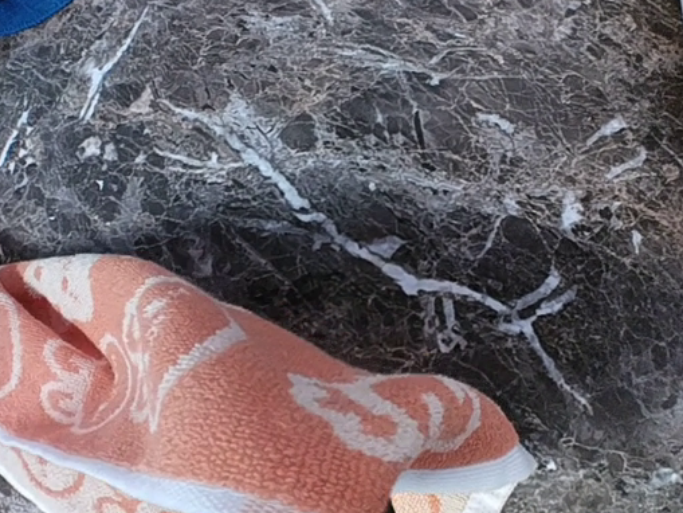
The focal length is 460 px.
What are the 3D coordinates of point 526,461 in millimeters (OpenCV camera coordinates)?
(66, 72, 143)

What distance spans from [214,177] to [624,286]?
176mm

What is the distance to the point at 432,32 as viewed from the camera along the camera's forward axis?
0.182 m

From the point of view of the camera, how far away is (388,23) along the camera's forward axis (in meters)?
0.186

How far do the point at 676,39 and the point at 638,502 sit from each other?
212 millimetres

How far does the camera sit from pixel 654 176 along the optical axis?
0.524 ft

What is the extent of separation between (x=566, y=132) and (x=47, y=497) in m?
0.303

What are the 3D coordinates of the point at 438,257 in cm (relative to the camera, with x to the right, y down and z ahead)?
(3.7, 0.0, 17.2)

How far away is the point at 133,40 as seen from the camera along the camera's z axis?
0.210 metres

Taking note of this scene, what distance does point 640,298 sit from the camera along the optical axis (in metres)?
0.156

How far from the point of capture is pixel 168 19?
0.680 ft

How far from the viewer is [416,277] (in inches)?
6.78

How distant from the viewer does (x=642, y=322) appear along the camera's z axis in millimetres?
155

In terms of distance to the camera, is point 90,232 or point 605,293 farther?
point 90,232

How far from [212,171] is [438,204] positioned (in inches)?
3.77

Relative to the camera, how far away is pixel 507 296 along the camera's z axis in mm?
166

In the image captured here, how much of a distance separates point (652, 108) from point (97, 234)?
0.854ft

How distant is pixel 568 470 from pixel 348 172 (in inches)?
5.87

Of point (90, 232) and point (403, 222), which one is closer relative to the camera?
point (403, 222)

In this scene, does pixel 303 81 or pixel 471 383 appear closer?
pixel 471 383

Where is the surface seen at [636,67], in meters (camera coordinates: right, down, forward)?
(0.131, -0.086, 0.165)
